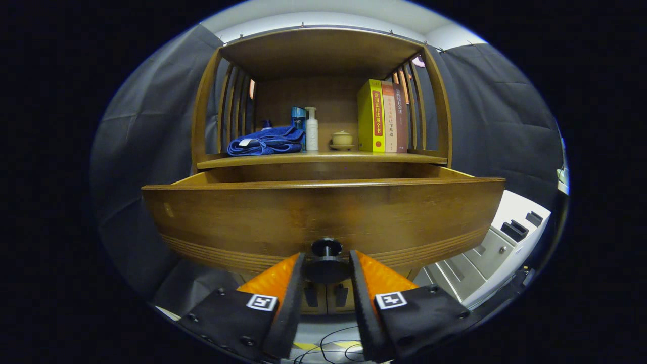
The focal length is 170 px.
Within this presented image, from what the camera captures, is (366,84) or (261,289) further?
(366,84)

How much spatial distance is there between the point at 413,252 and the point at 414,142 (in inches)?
15.37

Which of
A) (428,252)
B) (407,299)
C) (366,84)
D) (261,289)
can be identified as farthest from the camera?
(366,84)

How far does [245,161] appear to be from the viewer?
26.8 cm

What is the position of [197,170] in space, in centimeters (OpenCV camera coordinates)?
(-28.8, -4.6, 28.3)

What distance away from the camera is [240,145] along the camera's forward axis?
37.7 cm

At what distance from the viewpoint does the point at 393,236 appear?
0.164m

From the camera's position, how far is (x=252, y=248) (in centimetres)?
16.1

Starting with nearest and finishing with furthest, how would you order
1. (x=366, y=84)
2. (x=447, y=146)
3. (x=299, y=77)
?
(x=447, y=146)
(x=366, y=84)
(x=299, y=77)

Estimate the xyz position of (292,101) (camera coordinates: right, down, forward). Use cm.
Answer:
(-14.0, -40.0, 56.6)

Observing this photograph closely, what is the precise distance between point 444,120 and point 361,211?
0.324 metres

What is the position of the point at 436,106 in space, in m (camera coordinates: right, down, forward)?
(0.258, -0.222, 0.281)

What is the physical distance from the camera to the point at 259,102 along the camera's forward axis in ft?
1.827

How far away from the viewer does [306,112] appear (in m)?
0.542

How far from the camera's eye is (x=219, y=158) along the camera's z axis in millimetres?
369

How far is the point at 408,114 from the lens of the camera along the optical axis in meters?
0.441

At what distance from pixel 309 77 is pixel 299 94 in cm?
10.3

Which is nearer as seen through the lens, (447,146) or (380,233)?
(380,233)

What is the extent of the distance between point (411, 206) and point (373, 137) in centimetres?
36.7

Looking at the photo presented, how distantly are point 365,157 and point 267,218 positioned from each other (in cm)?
20.3

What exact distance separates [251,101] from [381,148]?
532 mm

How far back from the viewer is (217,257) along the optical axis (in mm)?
163

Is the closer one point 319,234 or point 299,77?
point 319,234
